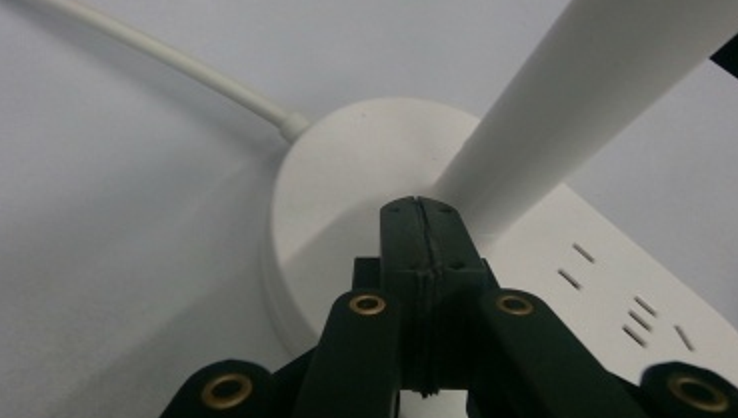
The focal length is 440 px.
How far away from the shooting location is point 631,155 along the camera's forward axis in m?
0.219

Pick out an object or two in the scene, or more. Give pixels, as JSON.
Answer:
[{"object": "white cord", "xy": [133, 43]}]

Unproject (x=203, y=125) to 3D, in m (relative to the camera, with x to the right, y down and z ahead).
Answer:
(-0.059, -0.030, 0.154)

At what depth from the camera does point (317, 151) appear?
125 mm

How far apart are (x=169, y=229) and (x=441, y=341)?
94mm

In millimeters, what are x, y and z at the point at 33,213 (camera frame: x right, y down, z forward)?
(-95, 1, 123)

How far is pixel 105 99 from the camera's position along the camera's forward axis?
0.485ft

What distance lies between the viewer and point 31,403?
102 millimetres

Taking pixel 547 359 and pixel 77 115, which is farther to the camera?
pixel 77 115

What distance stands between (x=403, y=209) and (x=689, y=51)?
0.056 metres

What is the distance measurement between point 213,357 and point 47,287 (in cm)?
4.7

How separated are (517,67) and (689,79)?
5.42 inches

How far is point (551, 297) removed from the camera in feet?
0.402

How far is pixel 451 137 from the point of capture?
143 millimetres

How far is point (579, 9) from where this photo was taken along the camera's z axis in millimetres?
66

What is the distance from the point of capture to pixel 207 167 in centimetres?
14.6

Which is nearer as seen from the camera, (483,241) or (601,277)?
(483,241)
